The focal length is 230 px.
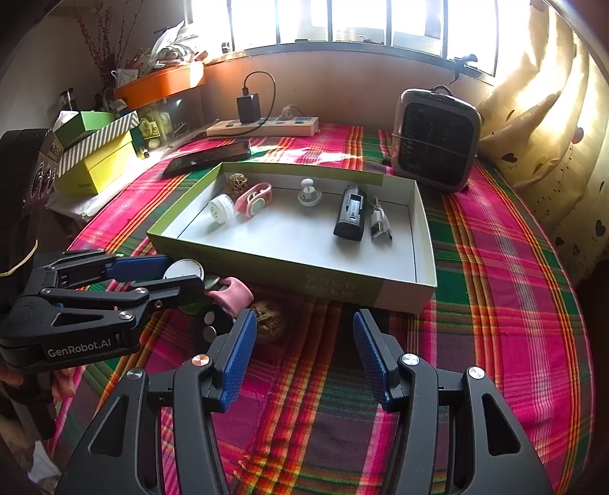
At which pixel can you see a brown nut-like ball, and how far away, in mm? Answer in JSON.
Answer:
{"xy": [268, 321], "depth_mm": 143}

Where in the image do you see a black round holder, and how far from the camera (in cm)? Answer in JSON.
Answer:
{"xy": [211, 324], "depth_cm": 14.2}

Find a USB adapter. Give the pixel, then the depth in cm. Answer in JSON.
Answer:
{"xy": [381, 225], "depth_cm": 21.2}

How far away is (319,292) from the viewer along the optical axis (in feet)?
0.548

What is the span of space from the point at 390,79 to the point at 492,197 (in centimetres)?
35.7

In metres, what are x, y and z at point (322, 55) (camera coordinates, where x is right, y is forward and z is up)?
(0.048, 0.415, 0.486)

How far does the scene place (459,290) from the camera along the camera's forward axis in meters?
0.172

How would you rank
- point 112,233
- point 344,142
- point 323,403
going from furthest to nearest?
point 344,142, point 112,233, point 323,403

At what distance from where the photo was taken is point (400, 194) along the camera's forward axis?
243 millimetres

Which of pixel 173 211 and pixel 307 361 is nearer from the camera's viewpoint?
pixel 307 361

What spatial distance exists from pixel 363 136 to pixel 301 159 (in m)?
0.192

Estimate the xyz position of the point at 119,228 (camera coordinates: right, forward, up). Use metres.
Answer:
(-0.259, 0.256, 0.038)

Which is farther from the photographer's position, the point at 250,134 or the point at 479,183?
the point at 250,134

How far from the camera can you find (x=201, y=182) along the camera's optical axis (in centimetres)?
24.6

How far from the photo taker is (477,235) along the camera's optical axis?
220 mm

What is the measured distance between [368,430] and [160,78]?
70.0cm

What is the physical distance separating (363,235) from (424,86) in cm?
46.8

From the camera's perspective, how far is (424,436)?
0.042 m

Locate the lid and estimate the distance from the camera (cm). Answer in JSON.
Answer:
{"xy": [183, 269], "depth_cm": 15.8}

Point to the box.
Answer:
(423, 284)

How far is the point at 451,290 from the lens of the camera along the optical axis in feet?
0.567

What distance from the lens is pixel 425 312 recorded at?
0.529 feet
